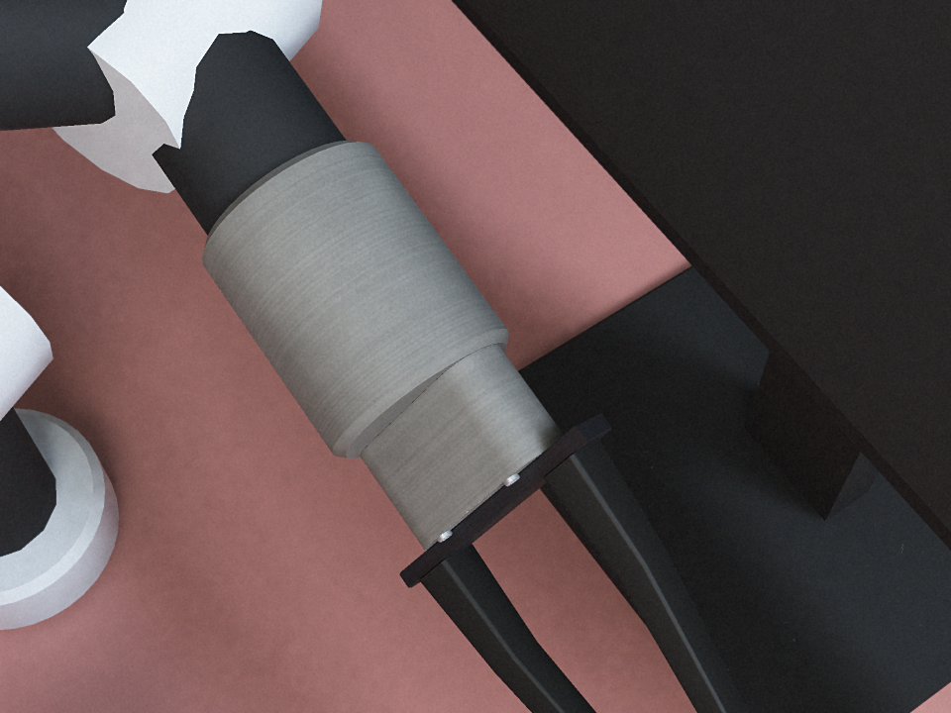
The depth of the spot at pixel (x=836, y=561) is 622 mm.
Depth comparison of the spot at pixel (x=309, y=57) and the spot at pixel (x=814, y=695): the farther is the spot at pixel (x=309, y=57).
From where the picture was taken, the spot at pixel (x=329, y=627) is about 619 mm away.
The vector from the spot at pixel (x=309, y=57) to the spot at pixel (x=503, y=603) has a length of 413 mm.
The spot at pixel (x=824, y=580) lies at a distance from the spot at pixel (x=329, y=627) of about 211 mm.
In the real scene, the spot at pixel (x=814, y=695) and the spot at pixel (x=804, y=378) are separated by 135 mm, point to point.
